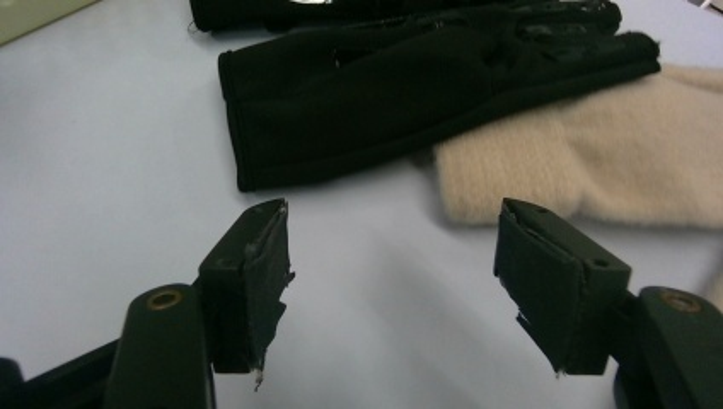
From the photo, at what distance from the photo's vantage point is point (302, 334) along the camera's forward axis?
5.33 inches

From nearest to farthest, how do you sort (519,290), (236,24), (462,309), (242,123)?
(519,290)
(462,309)
(242,123)
(236,24)

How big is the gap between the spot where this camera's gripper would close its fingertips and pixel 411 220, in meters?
0.05

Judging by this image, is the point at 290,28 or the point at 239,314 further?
the point at 290,28

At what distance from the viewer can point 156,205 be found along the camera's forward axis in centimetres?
16.1

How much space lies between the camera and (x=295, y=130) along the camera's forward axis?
161 millimetres

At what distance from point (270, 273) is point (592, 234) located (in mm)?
137

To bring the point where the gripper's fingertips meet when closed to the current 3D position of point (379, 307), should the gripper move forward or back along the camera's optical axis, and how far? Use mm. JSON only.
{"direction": "forward", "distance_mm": 28}

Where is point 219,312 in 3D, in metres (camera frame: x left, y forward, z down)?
(0.026, 0.068, 0.020)

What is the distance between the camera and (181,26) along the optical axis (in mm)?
214

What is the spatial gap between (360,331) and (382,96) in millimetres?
96

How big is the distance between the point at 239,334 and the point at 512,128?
0.441 feet

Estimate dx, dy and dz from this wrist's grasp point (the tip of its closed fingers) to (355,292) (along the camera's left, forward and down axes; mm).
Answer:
(11, 31, 28)

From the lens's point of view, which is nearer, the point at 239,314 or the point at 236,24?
the point at 239,314

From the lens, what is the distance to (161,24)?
21.4 cm

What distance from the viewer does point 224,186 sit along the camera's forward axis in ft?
0.54

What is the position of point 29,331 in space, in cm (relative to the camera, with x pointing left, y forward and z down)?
(12.2, 13.6, 4.7)

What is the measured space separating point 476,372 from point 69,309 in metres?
0.15

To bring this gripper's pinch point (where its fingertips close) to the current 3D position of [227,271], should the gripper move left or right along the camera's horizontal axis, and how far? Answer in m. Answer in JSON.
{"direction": "left", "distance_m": 0.033}

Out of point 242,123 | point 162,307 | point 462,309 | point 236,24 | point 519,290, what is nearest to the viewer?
point 162,307

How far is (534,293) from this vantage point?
3.14 inches

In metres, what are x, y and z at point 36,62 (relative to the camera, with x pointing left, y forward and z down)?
(0.175, 0.198, -0.076)

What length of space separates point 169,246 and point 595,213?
0.556 feet

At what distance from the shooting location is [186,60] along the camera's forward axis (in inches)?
7.90

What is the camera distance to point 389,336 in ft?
0.44

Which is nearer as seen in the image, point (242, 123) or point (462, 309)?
point (462, 309)

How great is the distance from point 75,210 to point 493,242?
17.8 centimetres
